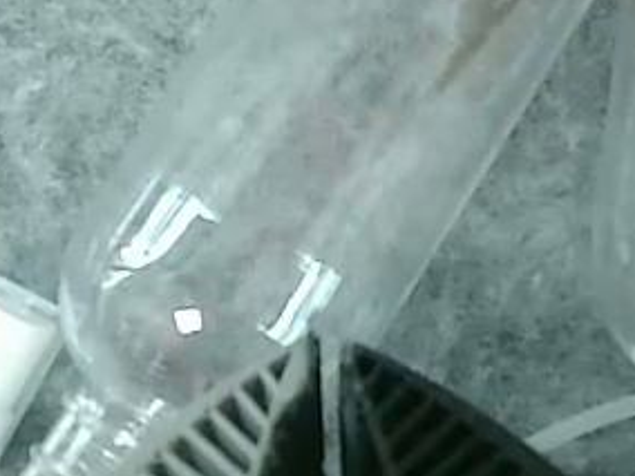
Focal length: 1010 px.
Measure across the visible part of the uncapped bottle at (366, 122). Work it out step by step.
True span ≈ 5.8 cm
Opposite edges: (210, 19), (473, 193)
Apparent span = √((473 − 210)² + (193 − 19)²) = 315 px
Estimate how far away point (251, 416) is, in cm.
11.5
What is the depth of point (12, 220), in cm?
16.9
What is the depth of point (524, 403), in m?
0.16
